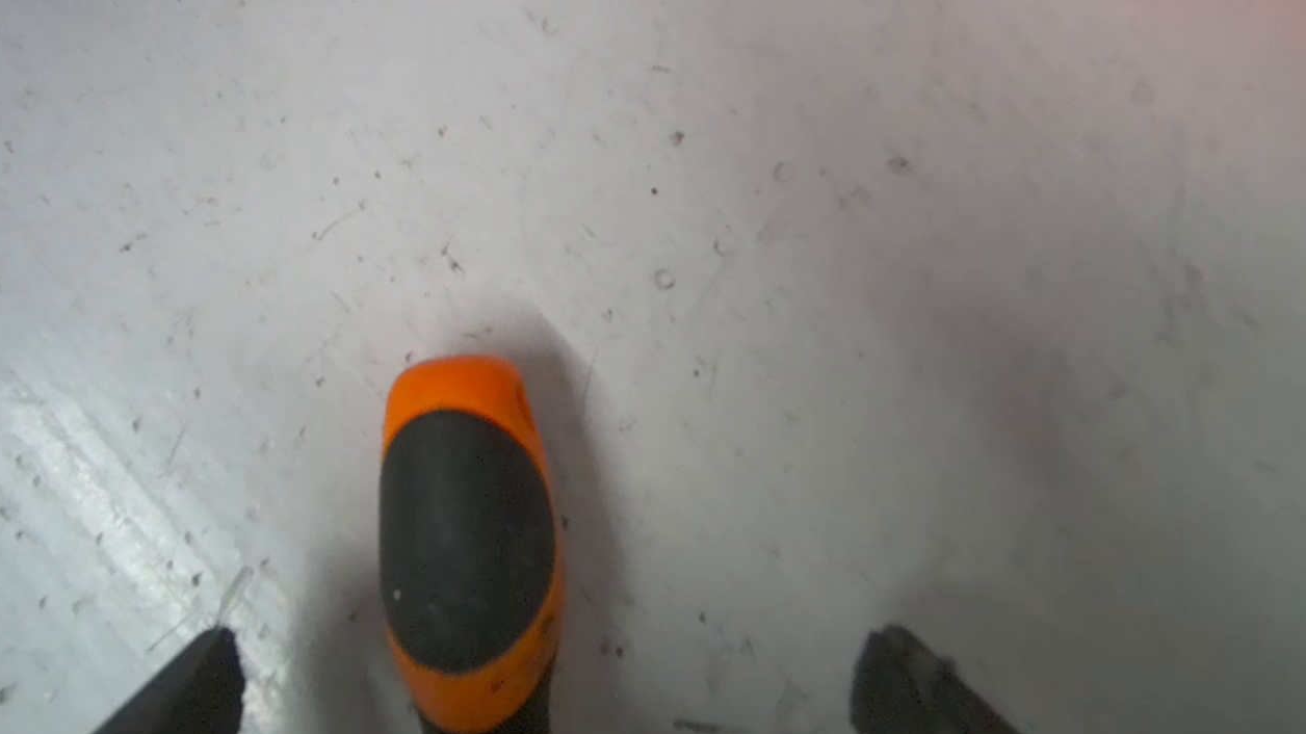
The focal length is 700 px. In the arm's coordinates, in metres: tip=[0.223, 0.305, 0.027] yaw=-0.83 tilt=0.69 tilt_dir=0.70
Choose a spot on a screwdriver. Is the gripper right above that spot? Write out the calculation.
Screwdriver: at (467, 547)
Going straight down, the gripper lands at: (548, 663)
Error right in the picture: about -0.010 m
Error up in the picture: about 0.014 m
Picture right, in the arm's axes = (cos(yaw), sin(yaw)) = (cos(-0.83), sin(-0.83)) = (0.675, -0.738)
Picture up, in the arm's axes = (-sin(yaw), cos(yaw)) = (0.738, 0.675)
Move = error right * picture right + error up * picture up = -0.010 * (0.675, -0.738) + 0.014 * (0.738, 0.675) = (0.004, 0.017) m
Target = tip + move = (0.223, 0.305) + (0.004, 0.017) = (0.227, 0.322) m
Length of the move = sqrt(0.004^2 + 0.017^2) = 0.017 m
Lined up (within 0.02 m)? 0.017 < 0.02, so yes
